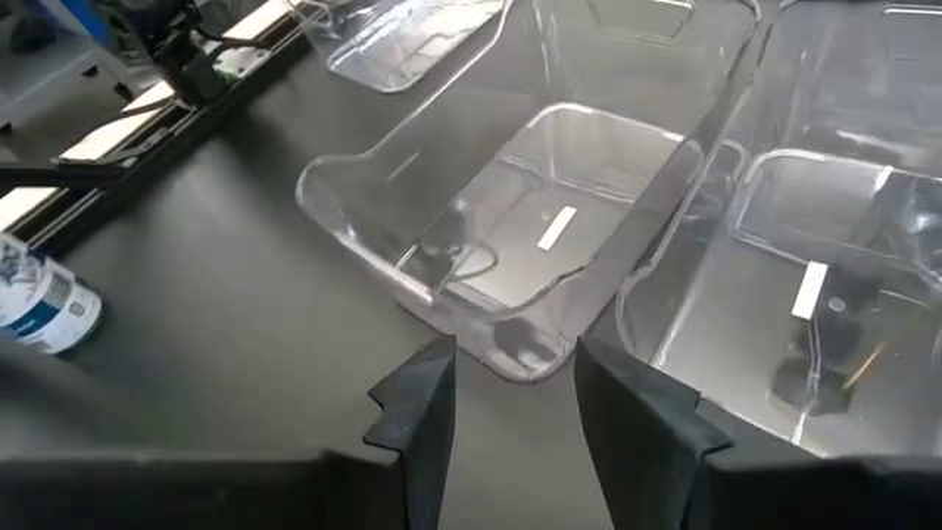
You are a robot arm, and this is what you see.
Q: Please estimate how far the white can lies ahead of the gripper tips along its pointing axis. (Unit: millimetres) Answer in a sentence.
A: The white can lies ahead of the gripper tips, along the gripper axis, by 237 mm.
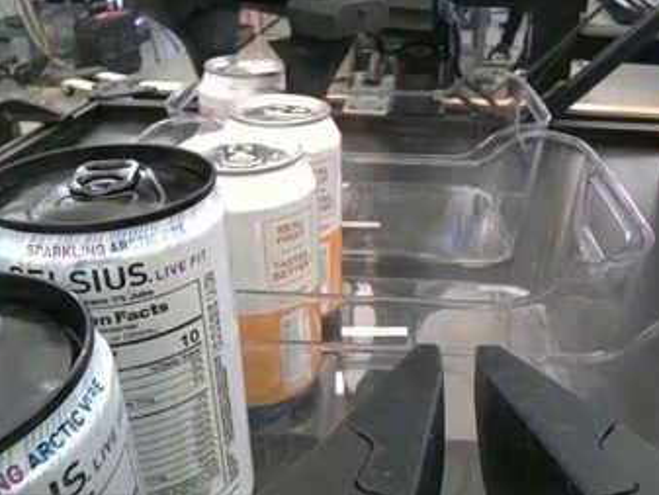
Q: Please estimate how far the white can located at column 276, row 118 lies ahead of the gripper tips along its pointing axis. (Unit: millimetres) Answer in a sentence.
A: The white can located at column 276, row 118 lies ahead of the gripper tips, along the gripper axis, by 181 mm.
